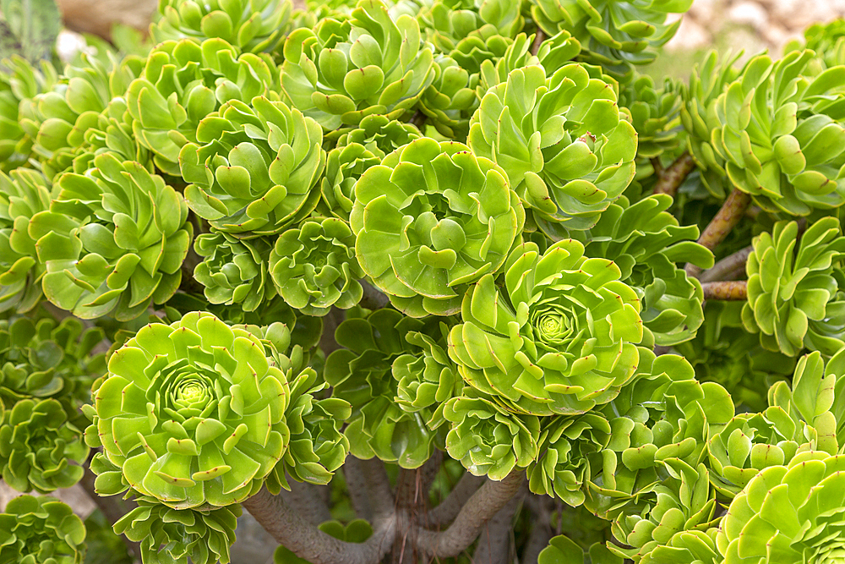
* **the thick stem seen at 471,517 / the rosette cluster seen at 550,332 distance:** 0.26 m
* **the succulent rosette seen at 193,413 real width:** 0.16 m
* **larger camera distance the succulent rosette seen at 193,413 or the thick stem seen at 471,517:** The thick stem
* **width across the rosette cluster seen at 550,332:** 0.16 m
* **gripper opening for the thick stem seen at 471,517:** 0.03 m
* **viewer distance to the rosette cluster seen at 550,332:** 0.70 m
